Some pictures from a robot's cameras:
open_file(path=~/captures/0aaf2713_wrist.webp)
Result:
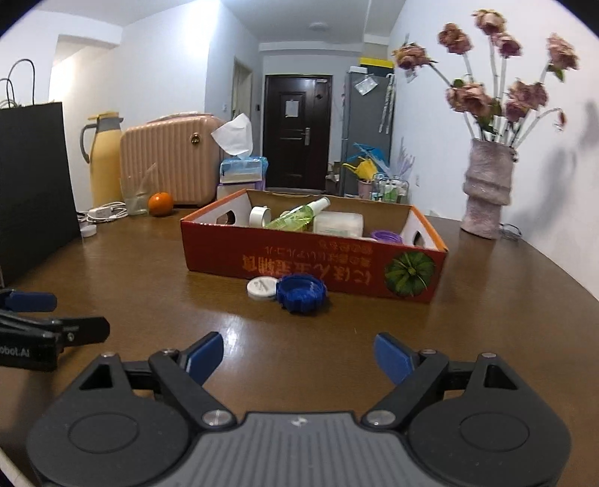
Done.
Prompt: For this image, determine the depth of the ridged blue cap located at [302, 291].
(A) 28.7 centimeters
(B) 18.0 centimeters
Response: A

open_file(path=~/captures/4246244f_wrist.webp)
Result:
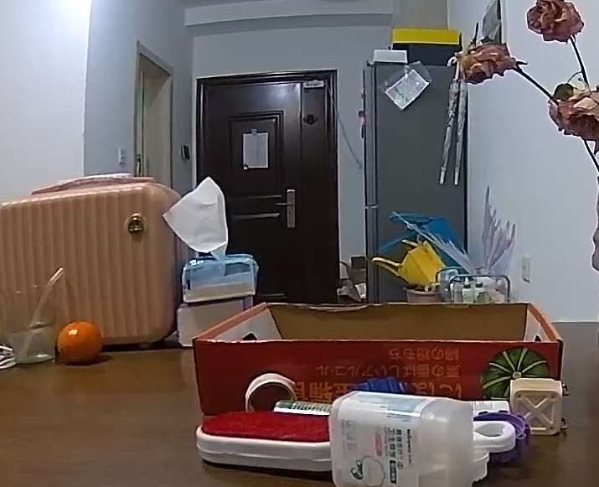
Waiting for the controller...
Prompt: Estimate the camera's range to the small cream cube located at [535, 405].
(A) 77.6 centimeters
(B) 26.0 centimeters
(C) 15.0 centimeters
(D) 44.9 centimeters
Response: D

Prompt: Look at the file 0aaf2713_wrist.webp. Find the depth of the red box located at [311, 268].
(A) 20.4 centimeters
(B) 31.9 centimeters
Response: B

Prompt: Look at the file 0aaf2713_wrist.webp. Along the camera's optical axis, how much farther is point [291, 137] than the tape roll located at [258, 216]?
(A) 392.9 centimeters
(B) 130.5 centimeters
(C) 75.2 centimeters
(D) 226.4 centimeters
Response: A

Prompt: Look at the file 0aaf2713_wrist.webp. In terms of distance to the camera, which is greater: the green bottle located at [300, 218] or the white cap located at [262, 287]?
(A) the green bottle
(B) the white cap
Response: A

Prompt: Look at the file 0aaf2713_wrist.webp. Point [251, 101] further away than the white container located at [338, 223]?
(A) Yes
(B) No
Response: A

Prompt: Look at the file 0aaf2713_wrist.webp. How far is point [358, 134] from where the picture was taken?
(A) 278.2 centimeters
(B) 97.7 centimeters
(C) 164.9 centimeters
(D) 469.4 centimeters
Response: A

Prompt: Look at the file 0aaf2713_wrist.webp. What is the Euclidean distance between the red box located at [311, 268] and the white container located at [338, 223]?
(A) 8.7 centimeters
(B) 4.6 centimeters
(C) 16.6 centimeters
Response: C

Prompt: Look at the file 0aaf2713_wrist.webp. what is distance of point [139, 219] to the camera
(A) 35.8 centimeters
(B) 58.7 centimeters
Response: B

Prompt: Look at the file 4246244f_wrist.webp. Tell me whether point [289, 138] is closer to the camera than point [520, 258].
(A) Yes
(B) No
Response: B

